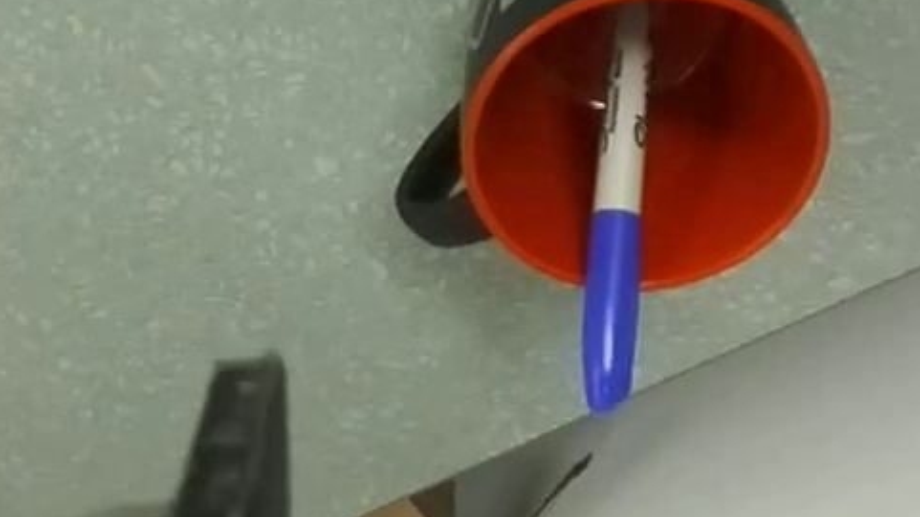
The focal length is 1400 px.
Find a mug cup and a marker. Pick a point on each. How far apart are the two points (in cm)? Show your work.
Mug cup: at (756, 148), depth ≈ 36.9 cm
Marker: at (614, 207), depth ≈ 35.5 cm
Gap across the image ≈ 4.3 cm
Depth gap = 36.9 - 35.5 = 1.4 cm
Distance = √(gap across the image² + depth gap²) = √(4.3² + 1.4²) = 4.5 cm
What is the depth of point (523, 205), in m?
0.370
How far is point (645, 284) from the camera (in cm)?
37.2
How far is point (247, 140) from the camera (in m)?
0.446
